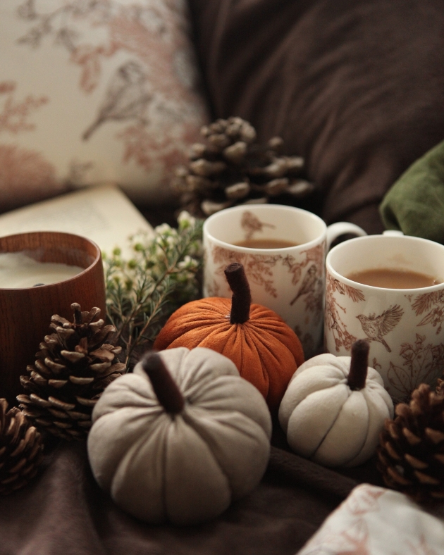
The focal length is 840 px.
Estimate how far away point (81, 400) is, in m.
0.47
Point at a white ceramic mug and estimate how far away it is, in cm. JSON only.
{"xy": [275, 265], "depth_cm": 54.4}
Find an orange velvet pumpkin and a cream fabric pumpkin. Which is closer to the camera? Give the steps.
Orange velvet pumpkin: at (238, 336), depth ≈ 49.8 cm
Cream fabric pumpkin: at (181, 440), depth ≈ 41.7 cm
Compare the depths: 41.7 < 49.8
Closer to the camera: cream fabric pumpkin
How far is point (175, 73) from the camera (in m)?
0.76
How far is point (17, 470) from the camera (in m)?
0.45
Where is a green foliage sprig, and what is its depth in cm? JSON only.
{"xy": [153, 281], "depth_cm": 59.7}
